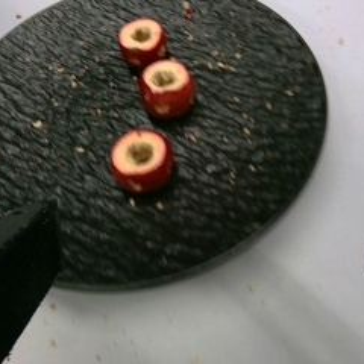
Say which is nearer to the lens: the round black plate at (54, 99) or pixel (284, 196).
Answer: Pixel (284, 196)
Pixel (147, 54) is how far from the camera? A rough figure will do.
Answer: 19cm
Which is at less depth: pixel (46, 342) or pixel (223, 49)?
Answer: Pixel (46, 342)
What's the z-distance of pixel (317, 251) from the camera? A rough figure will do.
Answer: 16cm
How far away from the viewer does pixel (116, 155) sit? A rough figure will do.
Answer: 16cm
